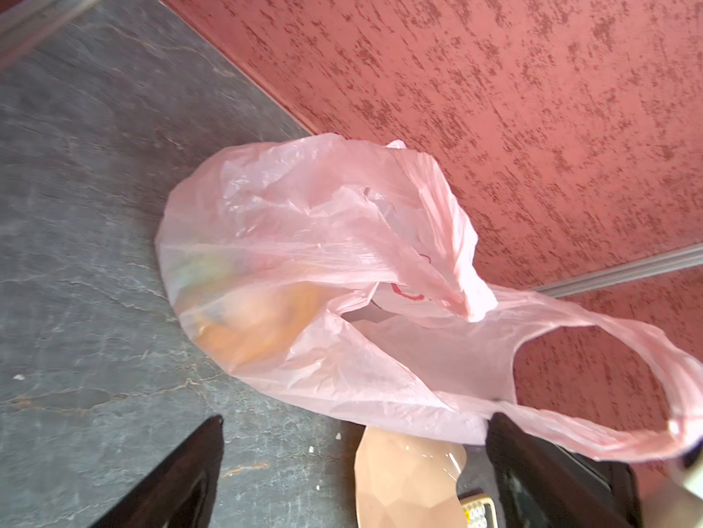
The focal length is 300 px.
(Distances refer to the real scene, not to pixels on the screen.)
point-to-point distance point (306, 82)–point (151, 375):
49 centimeters
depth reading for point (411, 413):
21 centimeters
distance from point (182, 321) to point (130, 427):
10 centimeters
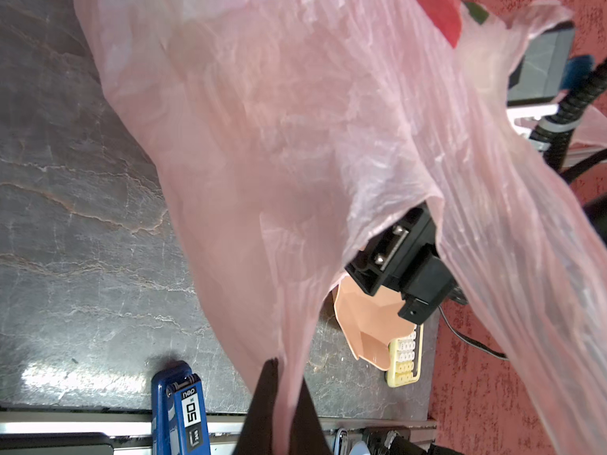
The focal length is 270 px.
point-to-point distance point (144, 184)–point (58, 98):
8 centimeters
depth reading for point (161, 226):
22 centimeters
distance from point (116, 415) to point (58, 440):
3 centimeters
